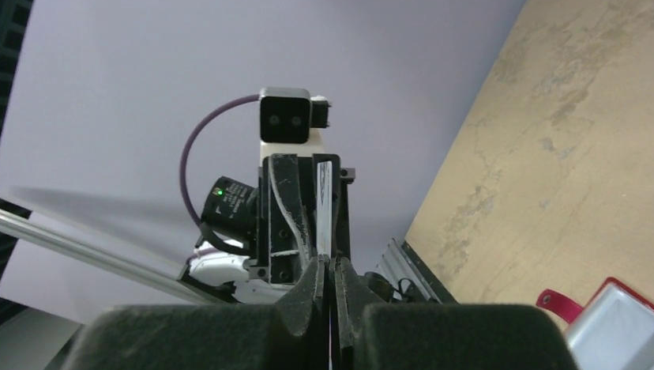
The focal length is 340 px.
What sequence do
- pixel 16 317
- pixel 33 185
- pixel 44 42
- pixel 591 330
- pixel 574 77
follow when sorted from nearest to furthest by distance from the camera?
1. pixel 591 330
2. pixel 574 77
3. pixel 44 42
4. pixel 33 185
5. pixel 16 317

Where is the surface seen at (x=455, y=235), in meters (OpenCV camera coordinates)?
(0.221, 0.088, 0.582)

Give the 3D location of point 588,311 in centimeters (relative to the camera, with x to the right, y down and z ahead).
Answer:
(23.5, 11.4, 29.6)

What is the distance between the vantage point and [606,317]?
0.927ft

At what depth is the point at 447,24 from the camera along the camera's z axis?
726 millimetres

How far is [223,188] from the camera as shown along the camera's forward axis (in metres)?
0.335

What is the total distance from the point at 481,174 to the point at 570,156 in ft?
0.583

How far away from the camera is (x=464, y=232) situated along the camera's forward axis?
55.9cm

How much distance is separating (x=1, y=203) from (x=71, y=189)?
0.540 ft

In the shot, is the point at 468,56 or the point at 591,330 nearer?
the point at 591,330

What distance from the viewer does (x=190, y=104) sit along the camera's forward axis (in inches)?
29.05

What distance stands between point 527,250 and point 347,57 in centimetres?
51.7

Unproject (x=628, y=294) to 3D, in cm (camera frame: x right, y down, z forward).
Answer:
(25.4, 9.2, 27.7)

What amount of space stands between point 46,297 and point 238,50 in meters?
0.826

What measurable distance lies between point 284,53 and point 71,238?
0.619 meters

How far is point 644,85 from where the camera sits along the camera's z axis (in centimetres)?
35.9

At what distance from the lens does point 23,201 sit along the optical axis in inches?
30.50

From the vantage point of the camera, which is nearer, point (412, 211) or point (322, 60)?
point (322, 60)

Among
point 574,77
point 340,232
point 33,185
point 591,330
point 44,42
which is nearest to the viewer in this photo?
point 340,232

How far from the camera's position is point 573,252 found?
354mm

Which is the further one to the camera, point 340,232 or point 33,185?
point 33,185

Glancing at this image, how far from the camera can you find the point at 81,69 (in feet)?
2.351

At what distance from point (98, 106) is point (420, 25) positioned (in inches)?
27.75
